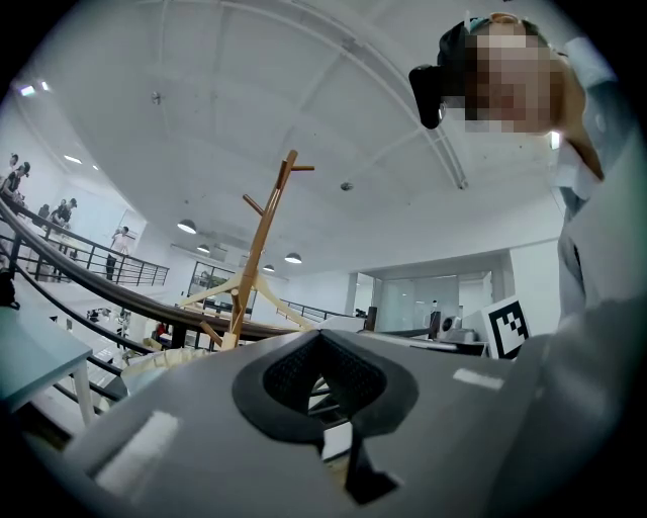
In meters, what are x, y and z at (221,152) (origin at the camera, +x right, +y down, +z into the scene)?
(-2.047, -2.160, 2.468)

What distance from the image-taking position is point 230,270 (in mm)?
6087

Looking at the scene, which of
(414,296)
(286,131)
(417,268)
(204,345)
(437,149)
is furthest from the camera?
(204,345)

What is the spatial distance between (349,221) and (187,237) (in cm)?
618.7

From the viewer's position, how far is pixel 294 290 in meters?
6.317

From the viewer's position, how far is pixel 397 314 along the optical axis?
4430mm

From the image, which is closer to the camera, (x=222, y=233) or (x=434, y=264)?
(x=434, y=264)

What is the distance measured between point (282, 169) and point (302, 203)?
364.1cm

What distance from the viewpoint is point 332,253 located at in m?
4.858

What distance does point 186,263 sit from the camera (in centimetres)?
525.2

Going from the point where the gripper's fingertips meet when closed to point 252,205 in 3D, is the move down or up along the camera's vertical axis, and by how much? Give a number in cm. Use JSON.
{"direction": "up", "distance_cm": 20.9}

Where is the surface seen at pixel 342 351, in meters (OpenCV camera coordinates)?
(0.012, 0.053, 0.075)

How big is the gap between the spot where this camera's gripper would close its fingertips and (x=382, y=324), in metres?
5.559

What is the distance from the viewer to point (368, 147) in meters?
2.096

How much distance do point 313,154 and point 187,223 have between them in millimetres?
3242

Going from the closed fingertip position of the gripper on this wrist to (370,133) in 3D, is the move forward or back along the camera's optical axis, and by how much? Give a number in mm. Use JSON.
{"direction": "forward", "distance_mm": 1742}

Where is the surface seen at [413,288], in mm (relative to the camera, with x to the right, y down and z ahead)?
(2882, 1011, 4226)

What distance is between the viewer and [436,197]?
2.603 m

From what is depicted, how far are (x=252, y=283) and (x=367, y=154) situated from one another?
2.743 metres

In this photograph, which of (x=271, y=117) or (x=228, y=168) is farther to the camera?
(x=228, y=168)

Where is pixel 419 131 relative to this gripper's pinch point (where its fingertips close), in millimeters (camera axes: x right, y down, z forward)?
(1328, -1756, 1393)

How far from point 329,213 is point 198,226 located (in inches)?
197.68

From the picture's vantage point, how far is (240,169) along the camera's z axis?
9.651 ft

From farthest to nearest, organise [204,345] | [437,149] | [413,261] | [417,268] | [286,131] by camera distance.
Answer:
[204,345] → [417,268] → [413,261] → [286,131] → [437,149]

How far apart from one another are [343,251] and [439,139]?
3.490 meters

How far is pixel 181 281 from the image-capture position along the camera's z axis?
497.4 cm

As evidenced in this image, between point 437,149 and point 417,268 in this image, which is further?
point 417,268
